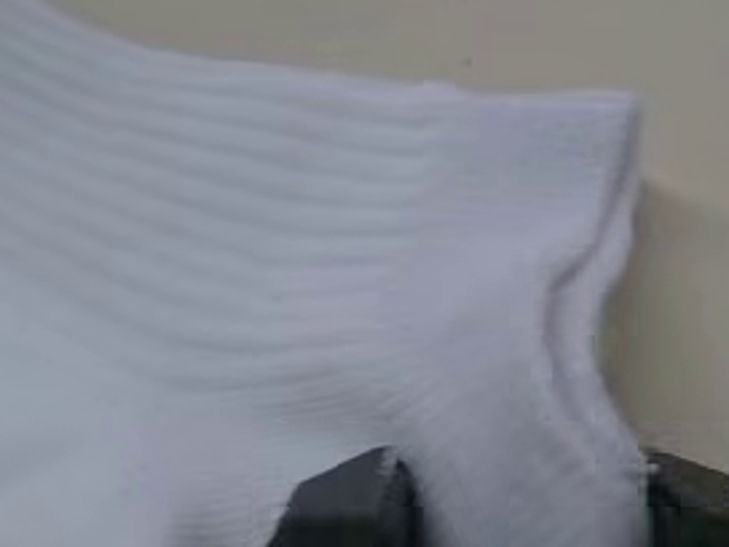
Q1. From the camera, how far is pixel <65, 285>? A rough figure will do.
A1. 12 centimeters

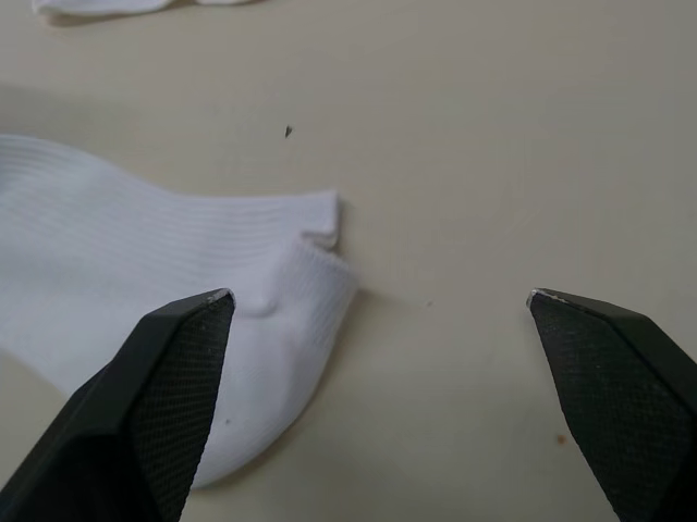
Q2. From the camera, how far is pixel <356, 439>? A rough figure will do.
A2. 10 centimeters

